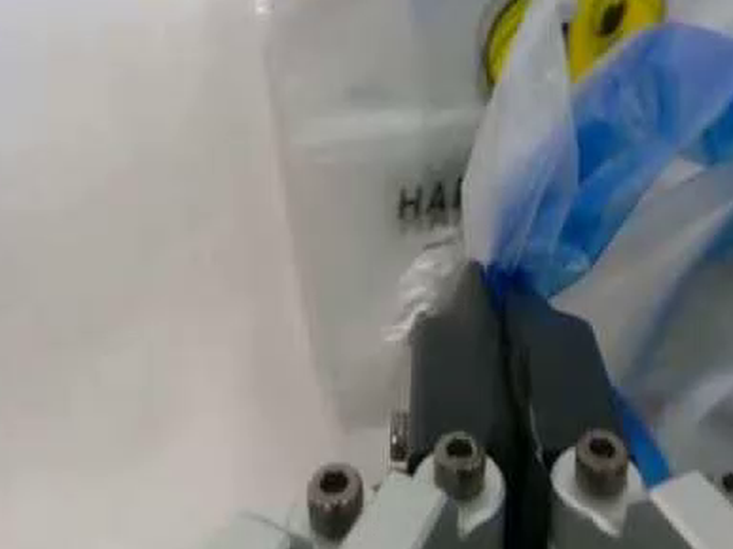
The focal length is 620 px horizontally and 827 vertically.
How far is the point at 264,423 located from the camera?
45.7 centimetres

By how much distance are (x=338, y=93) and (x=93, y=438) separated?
0.780 feet

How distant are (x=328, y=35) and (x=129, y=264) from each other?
6.14 inches

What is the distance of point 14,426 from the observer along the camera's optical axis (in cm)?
38.7

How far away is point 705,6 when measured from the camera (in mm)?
350

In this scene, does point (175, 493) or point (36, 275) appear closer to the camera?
point (36, 275)

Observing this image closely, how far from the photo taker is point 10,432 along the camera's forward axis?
0.388 m

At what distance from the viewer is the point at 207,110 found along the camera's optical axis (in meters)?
0.338

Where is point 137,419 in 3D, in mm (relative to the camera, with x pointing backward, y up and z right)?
(-417, -71, -147)

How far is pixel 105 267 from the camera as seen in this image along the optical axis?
360mm

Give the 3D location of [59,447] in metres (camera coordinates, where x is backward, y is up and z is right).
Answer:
(-0.407, -0.082, -0.191)

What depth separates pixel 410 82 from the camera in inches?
12.44

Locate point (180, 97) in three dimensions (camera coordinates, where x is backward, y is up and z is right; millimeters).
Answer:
(-330, 68, -94)

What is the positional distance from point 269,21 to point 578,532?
242 millimetres

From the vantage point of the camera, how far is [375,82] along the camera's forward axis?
1.025 ft

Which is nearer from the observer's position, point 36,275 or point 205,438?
point 36,275

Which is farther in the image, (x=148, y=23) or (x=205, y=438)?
(x=205, y=438)

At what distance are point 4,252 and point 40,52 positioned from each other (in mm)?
85

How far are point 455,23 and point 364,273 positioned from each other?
11.5cm

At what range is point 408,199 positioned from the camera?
0.344 meters

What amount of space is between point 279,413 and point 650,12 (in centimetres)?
31.6
